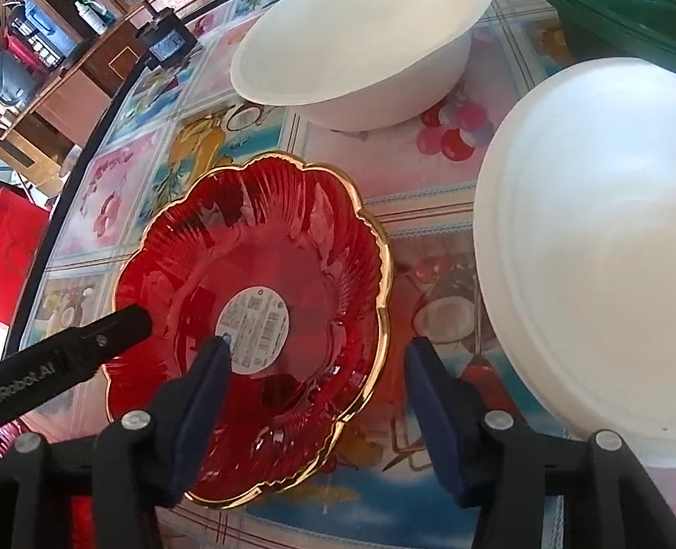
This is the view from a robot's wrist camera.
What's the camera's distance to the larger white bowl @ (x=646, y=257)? Depth: 0.116 m.
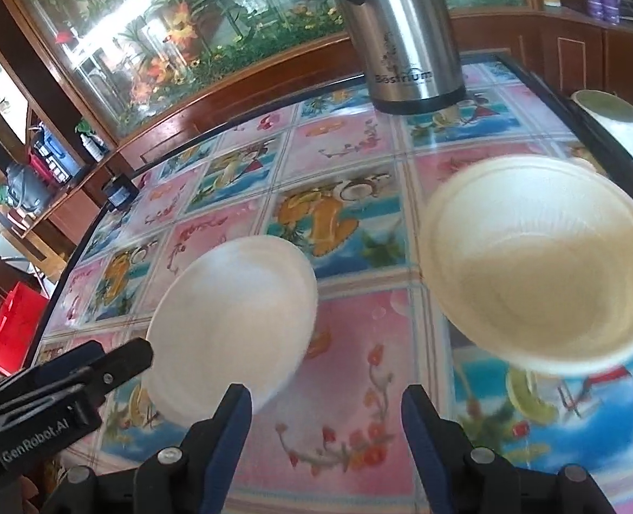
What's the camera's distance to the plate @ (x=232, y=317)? Depth: 0.236 m.
